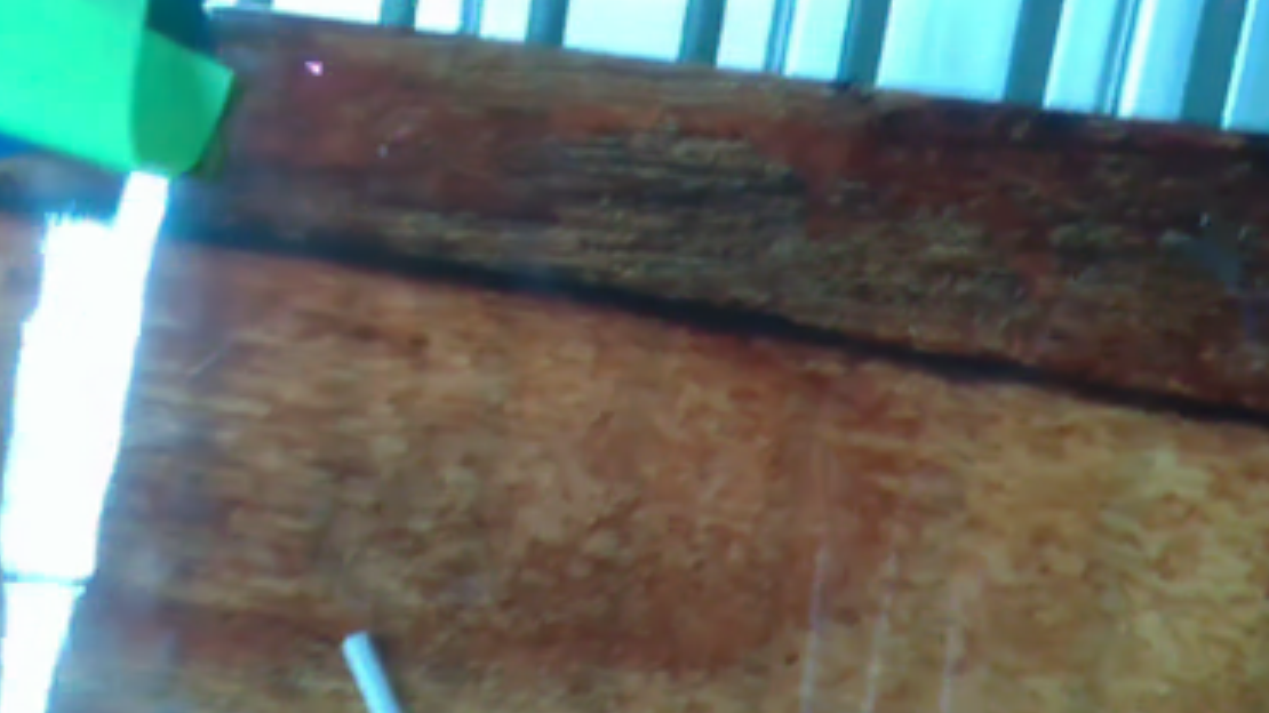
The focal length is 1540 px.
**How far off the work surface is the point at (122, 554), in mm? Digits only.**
0

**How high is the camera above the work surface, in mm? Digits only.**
370

